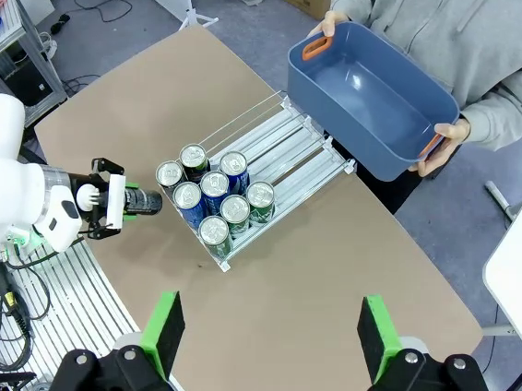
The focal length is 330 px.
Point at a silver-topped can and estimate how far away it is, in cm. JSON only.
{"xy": [235, 206], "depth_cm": 57.8}
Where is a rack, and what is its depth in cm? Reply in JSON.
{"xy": [289, 155], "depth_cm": 76.4}
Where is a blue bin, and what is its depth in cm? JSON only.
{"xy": [367, 94], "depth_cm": 62.0}
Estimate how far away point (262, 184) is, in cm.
59.4
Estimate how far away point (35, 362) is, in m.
0.703
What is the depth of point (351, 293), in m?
0.674
